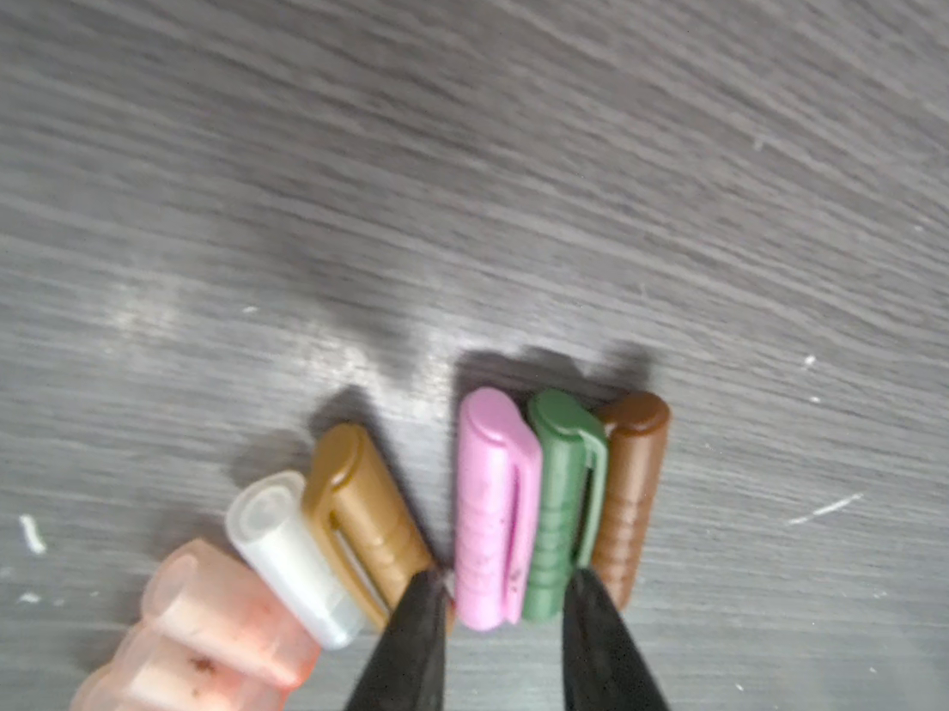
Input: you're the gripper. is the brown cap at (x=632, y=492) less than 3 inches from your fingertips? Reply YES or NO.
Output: YES
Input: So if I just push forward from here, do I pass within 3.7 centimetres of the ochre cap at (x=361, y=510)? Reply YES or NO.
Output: YES
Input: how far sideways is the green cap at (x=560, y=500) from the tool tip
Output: 1.4 centimetres right
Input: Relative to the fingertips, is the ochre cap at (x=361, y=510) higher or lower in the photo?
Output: higher
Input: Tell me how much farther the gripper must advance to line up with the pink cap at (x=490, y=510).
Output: ~2.1 centimetres
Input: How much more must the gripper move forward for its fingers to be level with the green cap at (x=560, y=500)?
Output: ~2.4 centimetres
